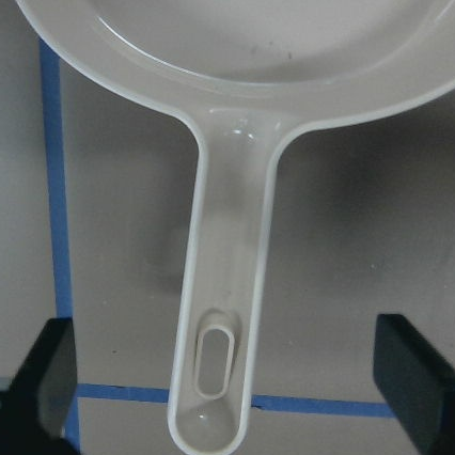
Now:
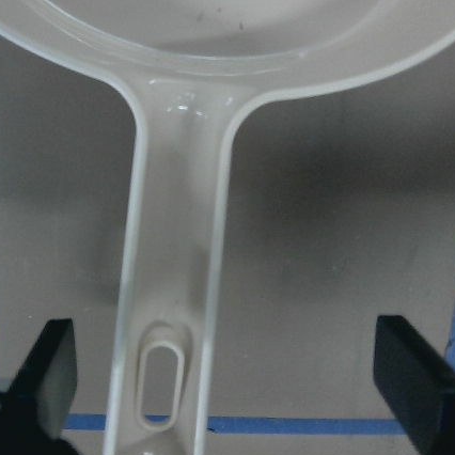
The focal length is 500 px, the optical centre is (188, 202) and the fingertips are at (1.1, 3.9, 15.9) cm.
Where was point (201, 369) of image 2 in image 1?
[247, 348]
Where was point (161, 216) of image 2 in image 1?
[216, 222]
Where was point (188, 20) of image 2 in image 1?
[244, 53]
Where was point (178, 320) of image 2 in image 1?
[230, 308]
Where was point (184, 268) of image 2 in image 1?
[235, 265]
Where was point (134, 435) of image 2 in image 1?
[192, 400]
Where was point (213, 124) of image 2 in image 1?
[262, 145]
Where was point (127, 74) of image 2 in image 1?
[190, 104]
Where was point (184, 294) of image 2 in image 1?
[235, 286]
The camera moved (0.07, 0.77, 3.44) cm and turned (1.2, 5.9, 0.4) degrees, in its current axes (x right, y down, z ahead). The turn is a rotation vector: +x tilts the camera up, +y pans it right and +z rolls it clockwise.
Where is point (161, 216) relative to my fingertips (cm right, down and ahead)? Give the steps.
Match in image 1: (216, 222)
Lens distortion: small
With the camera's turn undone = (216, 222) rotated by (-1.2, -5.9, -0.4) degrees = (165, 232)
Parallax in y = 232 − 216 = 16 px
Pixels from centre = 232 − 202 = 30 px
Depth = (focal length × move down − pixels from centre × move ahead) / parallax = (500 × 0.77 − 30 × 3.44) / 16 = (385 − 103.2) / 16 = 281.8 / 16 = 17.6 cm
Right of the camera = (x − centre x) × depth / focal length = (161 − 188) × 17.6 / 500 = -1.0 cm
Down from the camera = (y − centre y) × depth / focal length = (216 − 202) × 17.6 / 500 = 0.5 cm
From the fingertips = (right, down, depth) − fingertips = (-1.0, 0.5, 17.6) − (1.1, 3.9, 15.9) = (-2.1, -3.4, 1.7) cm
Between the fingers? no
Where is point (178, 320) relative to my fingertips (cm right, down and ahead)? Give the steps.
Match in image 1: (230, 308)
Lens distortion: small
With the camera's turn undone = (230, 308) rotated by (-1.2, -5.9, -0.4) degrees = (179, 319)
Parallax in x = 179 − 178 = 1 px, too small to triangulate
Estimated depth ≈ 16.6 cm
Right of the camera = (x − centre x) × depth / focal length = (178 − 188) × 16.6 / 500 = -0.3 cm
Down from the camera = (y − centre y) × depth / focal length = (320 − 202) × 16.6 / 500 = 3.9 cm
From the fingertips = (right, down, depth) − fingertips = (-0.3, 3.9, 16.6) − (1.1, 3.9, 15.9) = (-1.4, 0.0, 0.7) cm
Between the fingers? maybe
